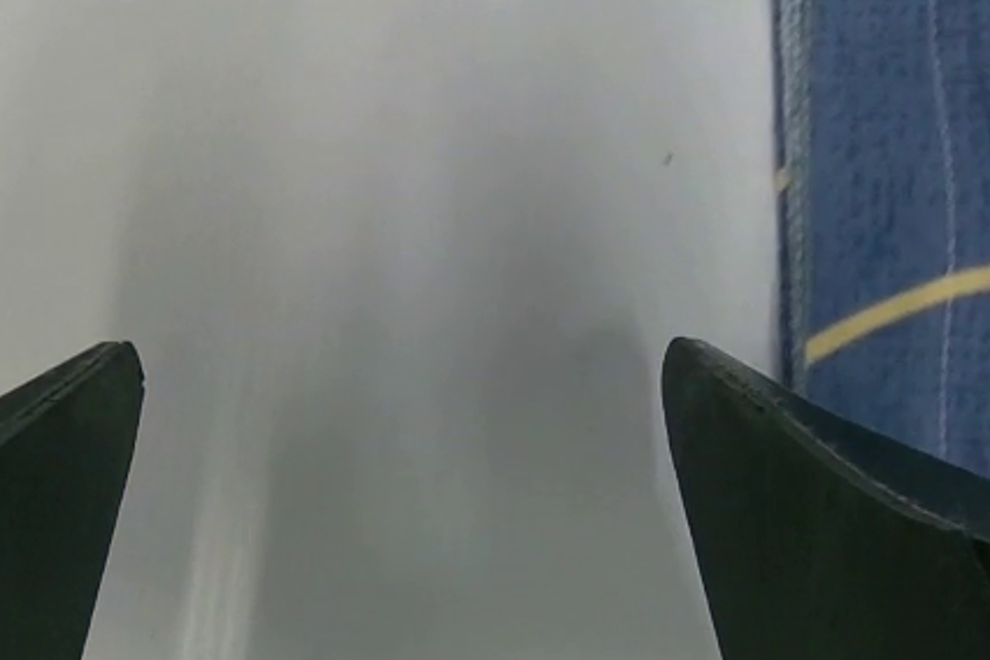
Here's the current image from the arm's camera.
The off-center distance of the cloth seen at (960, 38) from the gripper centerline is 100 mm to the right.
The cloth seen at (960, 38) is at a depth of 160 mm.
